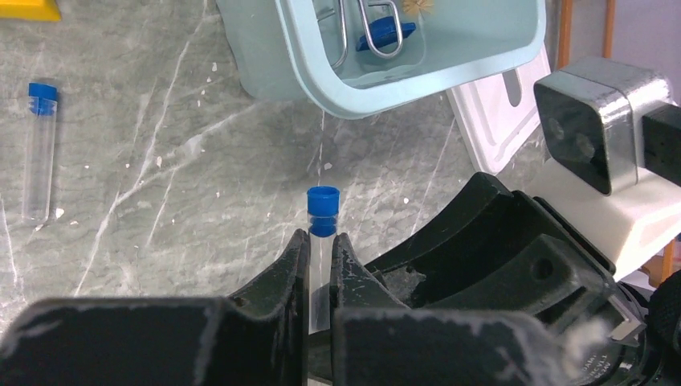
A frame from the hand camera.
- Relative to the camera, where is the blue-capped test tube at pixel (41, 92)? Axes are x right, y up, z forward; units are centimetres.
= [-17.4, 6.0, 20.0]
